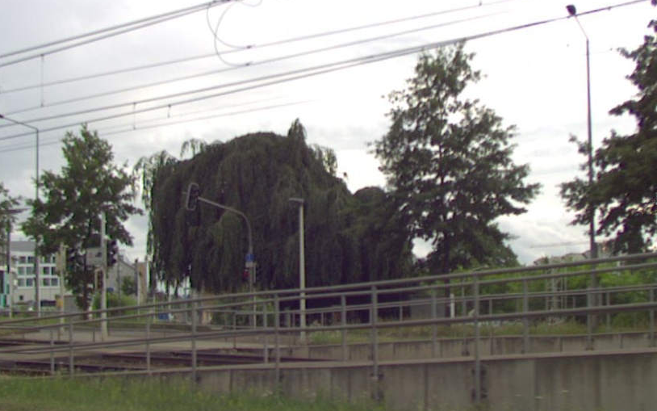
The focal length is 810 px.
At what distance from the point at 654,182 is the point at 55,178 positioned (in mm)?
29771

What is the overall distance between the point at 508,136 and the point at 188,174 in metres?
17.6

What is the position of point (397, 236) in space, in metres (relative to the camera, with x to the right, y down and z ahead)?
(2.90, 1.31, 34.56)

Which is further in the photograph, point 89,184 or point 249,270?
point 89,184

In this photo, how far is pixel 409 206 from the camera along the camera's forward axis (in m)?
32.7

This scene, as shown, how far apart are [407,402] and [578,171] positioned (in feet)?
83.6

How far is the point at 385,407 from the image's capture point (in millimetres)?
8550

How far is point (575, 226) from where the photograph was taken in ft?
101

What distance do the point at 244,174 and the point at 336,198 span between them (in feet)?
15.8

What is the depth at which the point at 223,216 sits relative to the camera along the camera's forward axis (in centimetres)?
3696

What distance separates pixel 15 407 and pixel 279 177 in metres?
31.0

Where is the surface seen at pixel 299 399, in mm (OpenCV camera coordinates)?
(-337, 2152, 9068)

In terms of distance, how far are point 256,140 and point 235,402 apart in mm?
32990

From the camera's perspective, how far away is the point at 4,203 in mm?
47172

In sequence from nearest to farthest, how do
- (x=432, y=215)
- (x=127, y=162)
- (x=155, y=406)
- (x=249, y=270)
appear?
(x=155, y=406) < (x=432, y=215) < (x=249, y=270) < (x=127, y=162)

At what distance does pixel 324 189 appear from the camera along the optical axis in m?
41.3

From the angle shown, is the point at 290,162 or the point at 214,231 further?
the point at 290,162

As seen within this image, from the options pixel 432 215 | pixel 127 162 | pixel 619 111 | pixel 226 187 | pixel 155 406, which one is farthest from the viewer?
pixel 127 162

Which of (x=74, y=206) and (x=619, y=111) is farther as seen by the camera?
(x=74, y=206)

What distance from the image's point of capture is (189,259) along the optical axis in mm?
40460

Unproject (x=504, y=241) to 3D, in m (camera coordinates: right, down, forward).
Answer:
(7.26, 1.51, 33.93)

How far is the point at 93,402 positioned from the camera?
31.2 feet

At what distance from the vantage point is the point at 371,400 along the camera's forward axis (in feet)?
28.3
